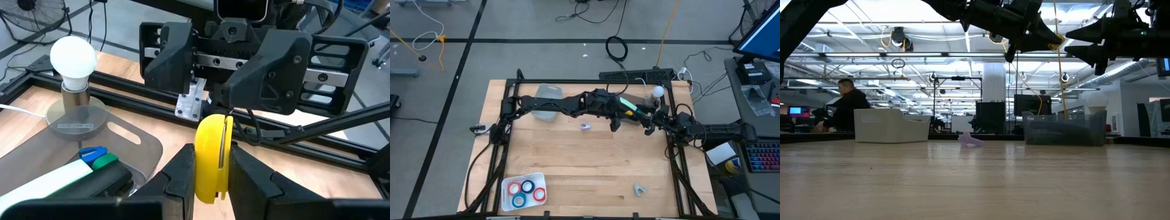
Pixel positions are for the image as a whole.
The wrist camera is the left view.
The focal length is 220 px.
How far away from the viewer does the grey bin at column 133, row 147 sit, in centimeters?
30.2

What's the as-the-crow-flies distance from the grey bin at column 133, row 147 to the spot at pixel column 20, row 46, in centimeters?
216.4

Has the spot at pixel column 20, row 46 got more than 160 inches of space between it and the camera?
No.

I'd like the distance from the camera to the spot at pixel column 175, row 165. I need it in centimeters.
7.9

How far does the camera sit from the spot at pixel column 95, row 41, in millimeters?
2074

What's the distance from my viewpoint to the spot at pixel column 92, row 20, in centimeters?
235.0

